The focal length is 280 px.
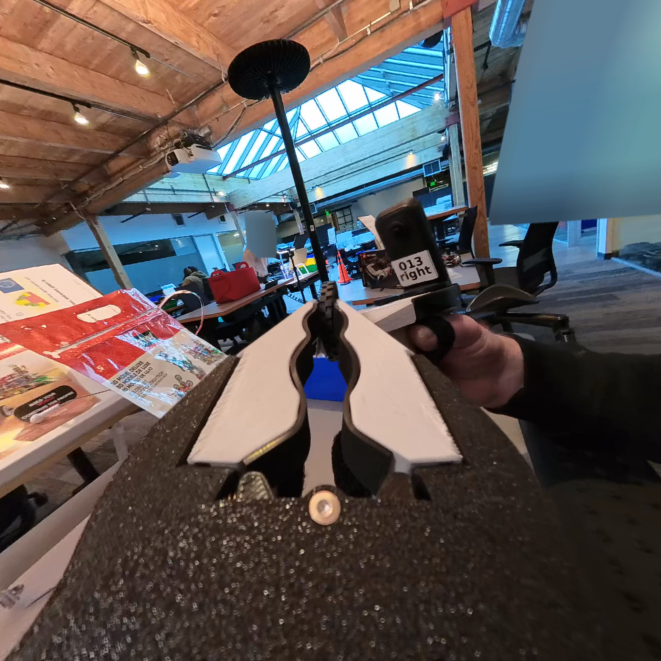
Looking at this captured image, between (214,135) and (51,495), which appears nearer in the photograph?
(51,495)

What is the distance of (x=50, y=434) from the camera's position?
285 mm

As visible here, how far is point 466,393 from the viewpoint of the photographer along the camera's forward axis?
0.250 metres

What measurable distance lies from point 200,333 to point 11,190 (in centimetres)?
515.9

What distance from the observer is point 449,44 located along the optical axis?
11.356 feet

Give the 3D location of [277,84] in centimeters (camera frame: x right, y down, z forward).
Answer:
(-25.9, -121.5, 136.9)

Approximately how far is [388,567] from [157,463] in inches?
2.05

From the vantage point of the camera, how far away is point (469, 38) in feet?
9.330

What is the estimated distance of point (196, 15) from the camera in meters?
2.732

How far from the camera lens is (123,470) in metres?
0.061

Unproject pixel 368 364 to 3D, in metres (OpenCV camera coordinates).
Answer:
(0.013, 0.011, 0.091)

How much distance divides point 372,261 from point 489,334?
1.788 m

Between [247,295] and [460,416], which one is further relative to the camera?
[247,295]

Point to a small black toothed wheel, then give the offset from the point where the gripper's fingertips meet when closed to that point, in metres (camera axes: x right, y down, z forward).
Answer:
(328, 304), offset (-0.001, 0.003, -0.018)

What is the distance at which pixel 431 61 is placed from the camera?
13.865 ft

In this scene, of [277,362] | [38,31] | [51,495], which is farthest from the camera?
[38,31]

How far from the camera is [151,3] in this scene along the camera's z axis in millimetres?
2404

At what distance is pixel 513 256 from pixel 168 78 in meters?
5.278
